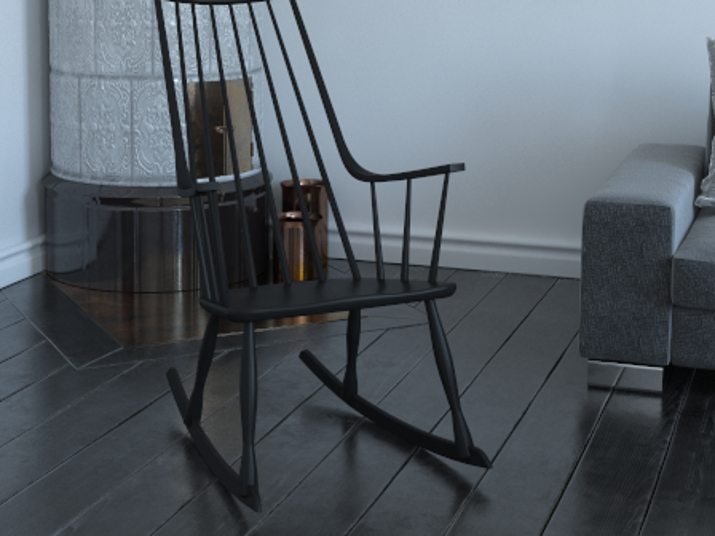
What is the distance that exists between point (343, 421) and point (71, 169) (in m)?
1.61

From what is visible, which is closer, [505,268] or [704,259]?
[704,259]

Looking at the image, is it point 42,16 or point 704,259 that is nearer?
point 704,259

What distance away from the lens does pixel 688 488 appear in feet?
9.69

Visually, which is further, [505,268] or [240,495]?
[505,268]

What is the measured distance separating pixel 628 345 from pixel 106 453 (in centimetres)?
129

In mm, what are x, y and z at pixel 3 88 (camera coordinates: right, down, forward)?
(-1125, -570, 4441)

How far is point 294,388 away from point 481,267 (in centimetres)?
138

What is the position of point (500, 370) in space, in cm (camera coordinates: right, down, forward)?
(37, 26, 372)

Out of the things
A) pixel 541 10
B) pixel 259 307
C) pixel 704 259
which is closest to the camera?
pixel 259 307

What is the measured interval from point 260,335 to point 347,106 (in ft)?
3.73

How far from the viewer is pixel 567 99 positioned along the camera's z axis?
15.1 feet

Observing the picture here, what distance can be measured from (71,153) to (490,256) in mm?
1432

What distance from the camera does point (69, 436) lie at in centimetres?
323

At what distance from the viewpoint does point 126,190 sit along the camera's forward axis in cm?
441

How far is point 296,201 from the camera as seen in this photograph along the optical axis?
4.76 meters

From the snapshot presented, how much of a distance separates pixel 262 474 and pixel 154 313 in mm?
1312

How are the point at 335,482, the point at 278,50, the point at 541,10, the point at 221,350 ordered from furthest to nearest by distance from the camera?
the point at 278,50 > the point at 541,10 > the point at 221,350 > the point at 335,482

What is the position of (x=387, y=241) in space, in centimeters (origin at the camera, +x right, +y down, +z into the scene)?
(10, -9, 489)

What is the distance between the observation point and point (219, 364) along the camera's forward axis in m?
3.76

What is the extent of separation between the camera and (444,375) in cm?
300

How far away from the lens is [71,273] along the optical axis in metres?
4.55

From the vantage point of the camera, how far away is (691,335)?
3.46 meters
